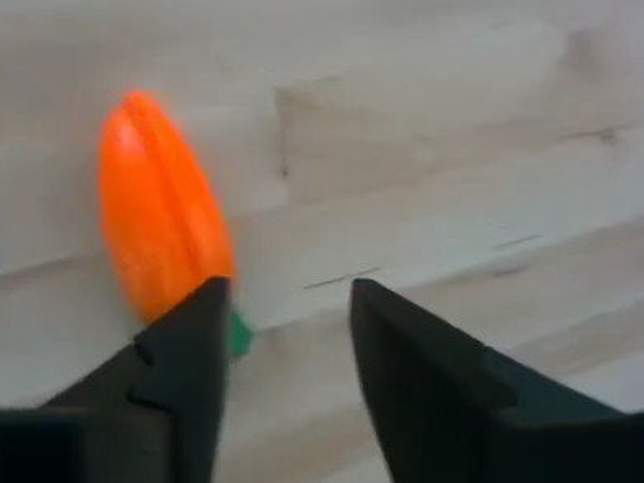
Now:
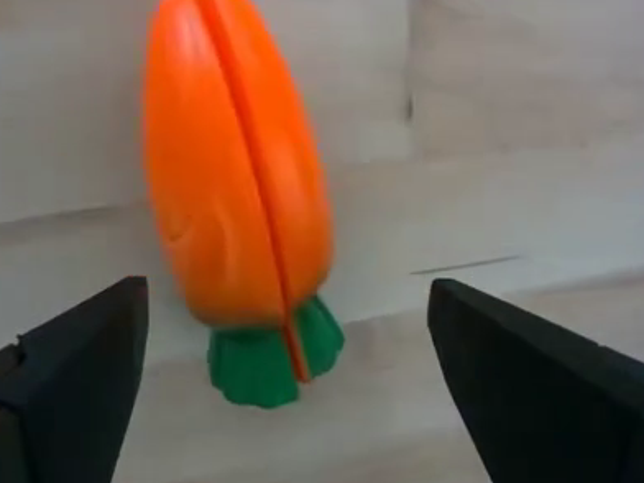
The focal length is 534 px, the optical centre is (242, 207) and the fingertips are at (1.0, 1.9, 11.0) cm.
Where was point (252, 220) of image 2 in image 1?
[180, 258]
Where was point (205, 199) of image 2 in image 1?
[147, 245]
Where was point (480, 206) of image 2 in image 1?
[345, 232]
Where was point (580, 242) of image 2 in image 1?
[424, 252]
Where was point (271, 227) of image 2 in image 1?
[191, 258]
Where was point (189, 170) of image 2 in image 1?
[134, 227]
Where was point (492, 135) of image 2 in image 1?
[345, 183]
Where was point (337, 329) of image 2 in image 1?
[249, 334]
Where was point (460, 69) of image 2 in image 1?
[317, 141]
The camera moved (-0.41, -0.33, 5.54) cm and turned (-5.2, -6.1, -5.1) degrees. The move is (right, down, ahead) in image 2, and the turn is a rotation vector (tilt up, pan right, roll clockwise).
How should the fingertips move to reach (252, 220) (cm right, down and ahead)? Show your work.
In image 1: (180, 258)
Lens distortion: small
Without the rotation = (180, 258) rotated by (5.2, 6.1, 5.1) degrees = (235, 206)
Shift in x = 235 - 252 = -17 px
Pixels from centre = 235 - 242 = -7 px
Depth = (focal length * move right - pixels from centre * move ahead) / shift = (534 * (-0.41) - (-7) * 5.54) / (-17) = (-218.94 - (-38.78)) / (-17) = -180.16 / (-17) = 10.6 cm
Right of the camera = (x - centre x) * depth / focal length = (252 - 242) * 10.6 / 534 = 0.2 cm
Down from the camera = (y - centre y) * depth / focal length = (220 - 207) * 10.6 / 534 = 0.3 cm
From the fingertips = (right, down, depth) - fingertips = (0.2, 0.3, 10.6) - (1.0, 1.9, 11.0) = (-0.8, -1.6, -0.4) cm
If I closed now, would that point be between the fingertips? maybe
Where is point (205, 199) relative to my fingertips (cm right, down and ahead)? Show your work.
In image 1: (147, 245)
Lens distortion: small
Without the rotation = (147, 245) rotated by (5.2, 6.1, 5.1) degrees = (204, 190)
Shift in y = 190 - 199 = -9 px, too small to triangulate
Estimated depth ~ 10.1 cm
Right of the camera = (x - centre x) * depth / focal length = (205 - 242) * 10.1 / 534 = -0.7 cm
Down from the camera = (y - centre y) * depth / focal length = (199 - 207) * 10.1 / 534 = -0.2 cm
From the fingertips = (right, down, depth) - fingertips = (-0.7, -0.2, 10.1) - (1.0, 1.9, 11.0) = (-1.7, -2.1, -0.9) cm
If I closed now, would that point be between the fingertips? no
